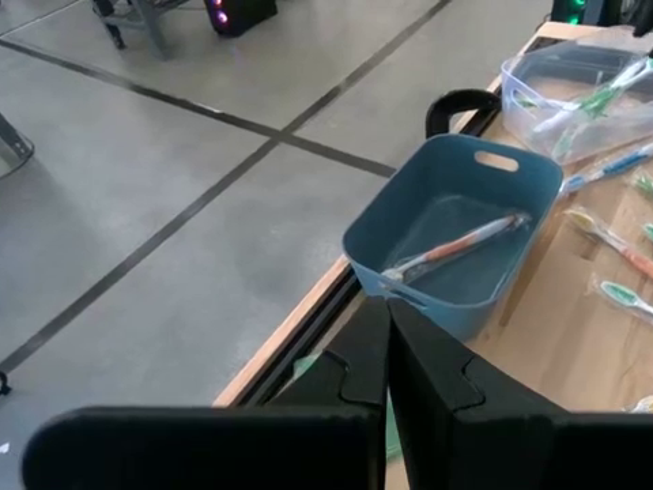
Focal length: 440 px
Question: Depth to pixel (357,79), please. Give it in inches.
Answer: approx. 98.2 inches

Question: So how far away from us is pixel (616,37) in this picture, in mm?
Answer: approx. 650 millimetres

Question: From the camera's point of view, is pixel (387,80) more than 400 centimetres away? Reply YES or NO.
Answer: NO

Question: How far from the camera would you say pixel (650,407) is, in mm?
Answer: approx. 312 millimetres

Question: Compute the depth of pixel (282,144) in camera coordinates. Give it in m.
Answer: approx. 2.167 metres

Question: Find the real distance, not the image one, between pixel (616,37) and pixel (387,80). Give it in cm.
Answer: approx. 187.4 centimetres

